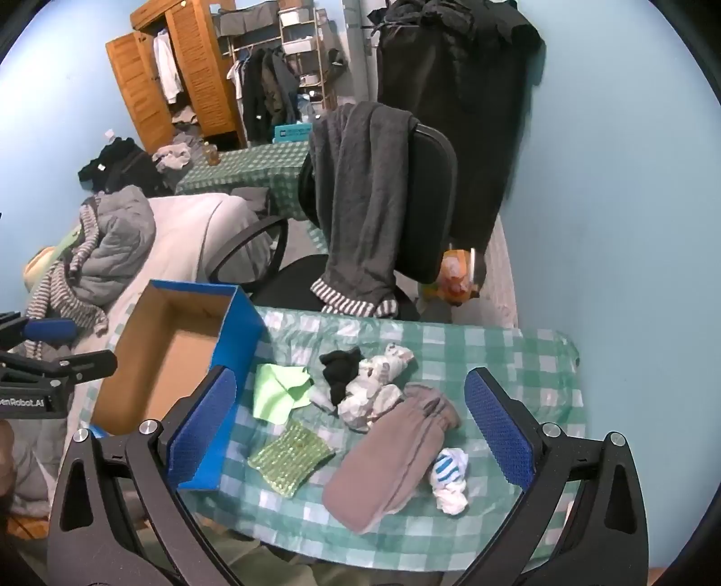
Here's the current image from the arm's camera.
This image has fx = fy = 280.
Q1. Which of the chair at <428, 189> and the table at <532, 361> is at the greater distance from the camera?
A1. chair

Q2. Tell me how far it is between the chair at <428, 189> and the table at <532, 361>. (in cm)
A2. 38.6

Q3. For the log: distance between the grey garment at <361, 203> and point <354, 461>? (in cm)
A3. 55.4

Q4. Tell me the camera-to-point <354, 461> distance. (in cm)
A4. 30.2

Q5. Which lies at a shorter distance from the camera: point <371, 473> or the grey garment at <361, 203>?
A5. point <371, 473>

